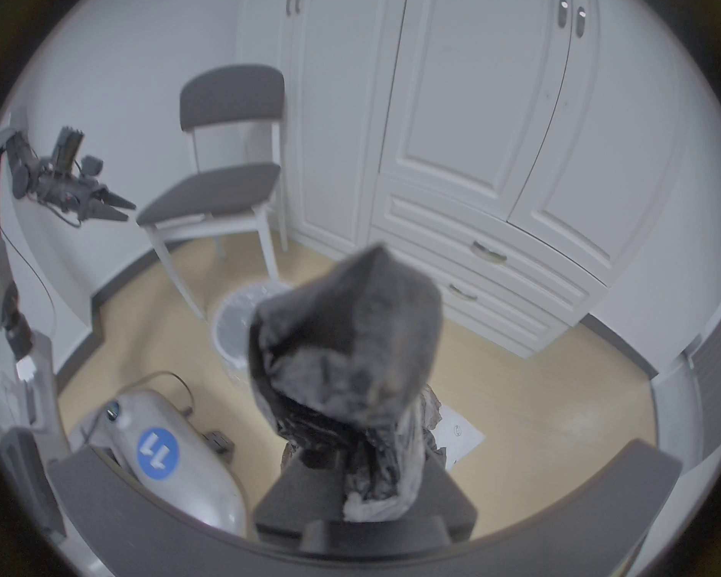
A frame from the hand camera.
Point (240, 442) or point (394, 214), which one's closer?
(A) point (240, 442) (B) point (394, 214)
(A)
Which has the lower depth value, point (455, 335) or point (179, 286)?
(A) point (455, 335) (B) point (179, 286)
(B)
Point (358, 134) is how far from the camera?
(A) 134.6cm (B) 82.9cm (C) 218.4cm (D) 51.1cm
(D)
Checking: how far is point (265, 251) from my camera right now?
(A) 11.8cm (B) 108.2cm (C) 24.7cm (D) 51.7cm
(D)
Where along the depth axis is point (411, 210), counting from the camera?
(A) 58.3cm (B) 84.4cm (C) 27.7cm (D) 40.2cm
(A)
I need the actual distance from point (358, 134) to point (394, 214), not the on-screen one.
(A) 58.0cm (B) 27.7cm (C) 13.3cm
(B)
